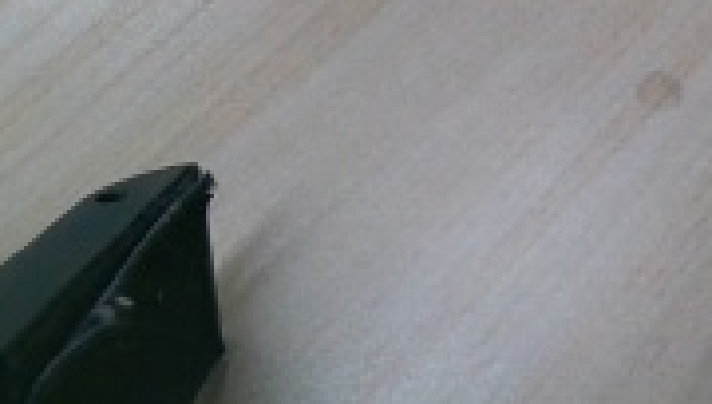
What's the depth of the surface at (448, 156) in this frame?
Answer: I'd say 0.112 meters.
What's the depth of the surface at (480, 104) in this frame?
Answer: I'd say 0.115 meters.
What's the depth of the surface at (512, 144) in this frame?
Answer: I'd say 0.112 meters.
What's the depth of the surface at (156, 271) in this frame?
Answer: I'd say 0.080 meters.
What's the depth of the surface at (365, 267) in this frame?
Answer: I'd say 0.107 meters.
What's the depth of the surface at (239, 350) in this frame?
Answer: I'd say 0.105 meters.
